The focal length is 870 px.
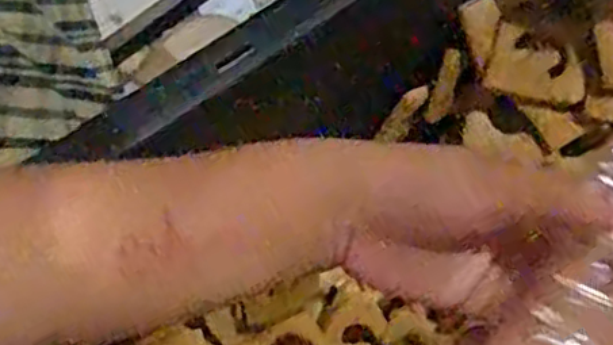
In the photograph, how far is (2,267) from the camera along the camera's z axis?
1.007ft

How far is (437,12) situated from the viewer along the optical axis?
50.8cm

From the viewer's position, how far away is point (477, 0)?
50.0 centimetres

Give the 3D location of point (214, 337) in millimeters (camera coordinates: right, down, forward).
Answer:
(-57, 101, 541)

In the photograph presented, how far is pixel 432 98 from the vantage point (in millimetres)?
533

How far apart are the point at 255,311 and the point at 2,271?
256mm

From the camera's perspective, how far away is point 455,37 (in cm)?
51.5

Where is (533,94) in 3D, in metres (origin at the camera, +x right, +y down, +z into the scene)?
(0.135, -0.047, 0.514)

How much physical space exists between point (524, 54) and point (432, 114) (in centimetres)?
6.7

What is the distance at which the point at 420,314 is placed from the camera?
0.563 meters

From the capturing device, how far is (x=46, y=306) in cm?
31.7

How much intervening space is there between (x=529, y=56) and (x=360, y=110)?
0.107 metres

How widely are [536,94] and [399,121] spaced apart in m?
0.084

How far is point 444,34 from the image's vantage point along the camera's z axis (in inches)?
20.29

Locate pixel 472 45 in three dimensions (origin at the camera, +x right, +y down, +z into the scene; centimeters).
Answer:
(9.9, -7.6, 51.4)

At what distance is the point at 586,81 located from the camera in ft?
1.637

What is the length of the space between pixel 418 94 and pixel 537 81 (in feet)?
0.236
